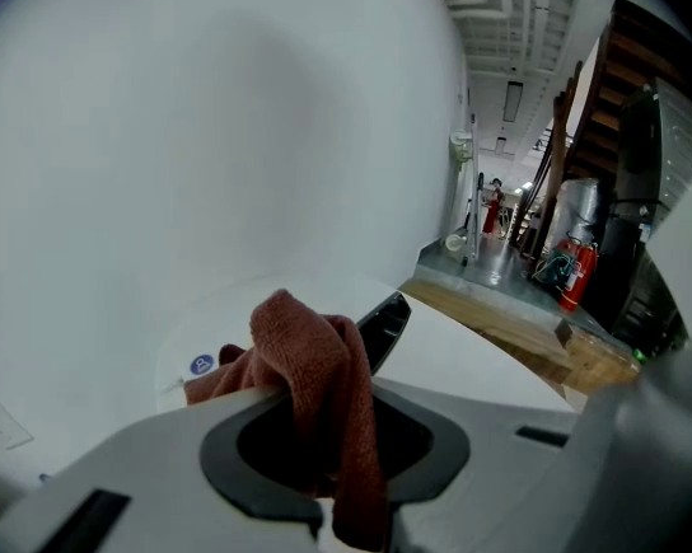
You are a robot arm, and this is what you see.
<question>Kindly provide the distance between point (249, 125) and point (369, 293). (Unit: centimeters) Number only.</question>
<answer>31.6</answer>
<question>Kindly provide the distance between point (452, 282) and point (415, 366). (Unit: centimeters) Number only.</question>
<answer>111.4</answer>
<question>Kindly provide the distance between point (420, 228) and point (281, 214). (Unit: centimeters) Number only.</question>
<answer>93.7</answer>
